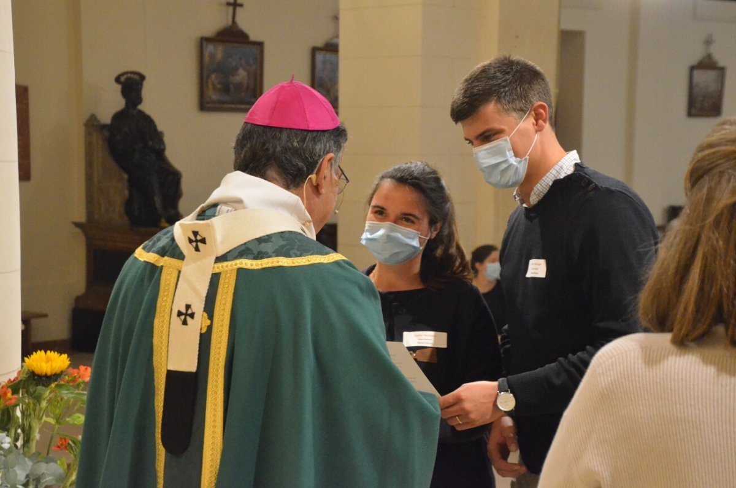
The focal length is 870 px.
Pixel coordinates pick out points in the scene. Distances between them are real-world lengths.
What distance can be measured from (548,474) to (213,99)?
846cm

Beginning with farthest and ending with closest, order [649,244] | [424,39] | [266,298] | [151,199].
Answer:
[151,199]
[424,39]
[649,244]
[266,298]

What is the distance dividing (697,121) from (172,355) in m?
9.82

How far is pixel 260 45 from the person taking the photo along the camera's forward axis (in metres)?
9.43

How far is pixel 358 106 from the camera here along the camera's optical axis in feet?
20.0

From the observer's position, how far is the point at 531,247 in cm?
219

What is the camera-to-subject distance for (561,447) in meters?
1.17

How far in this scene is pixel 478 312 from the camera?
2.45 metres

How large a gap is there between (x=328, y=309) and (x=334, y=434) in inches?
9.6

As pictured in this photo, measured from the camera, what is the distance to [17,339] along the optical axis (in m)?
2.77

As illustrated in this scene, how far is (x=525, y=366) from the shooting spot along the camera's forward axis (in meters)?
2.20

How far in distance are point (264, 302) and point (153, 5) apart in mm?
7837

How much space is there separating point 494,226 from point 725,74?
5.80 meters

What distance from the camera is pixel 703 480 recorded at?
1068 mm

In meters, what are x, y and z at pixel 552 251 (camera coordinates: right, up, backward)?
(0.45, -0.02, -2.12)

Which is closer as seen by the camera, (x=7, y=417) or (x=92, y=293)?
(x=7, y=417)

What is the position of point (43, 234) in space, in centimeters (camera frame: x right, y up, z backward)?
(-311, 9, -838)

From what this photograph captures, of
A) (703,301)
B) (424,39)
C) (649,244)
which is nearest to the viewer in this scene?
(703,301)

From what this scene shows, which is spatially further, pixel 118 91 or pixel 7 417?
pixel 118 91

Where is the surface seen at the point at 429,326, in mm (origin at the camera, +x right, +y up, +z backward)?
(169, -229, -2418)

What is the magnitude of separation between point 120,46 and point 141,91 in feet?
1.54

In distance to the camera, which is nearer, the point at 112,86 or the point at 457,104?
the point at 457,104

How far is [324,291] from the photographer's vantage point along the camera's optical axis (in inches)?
65.4
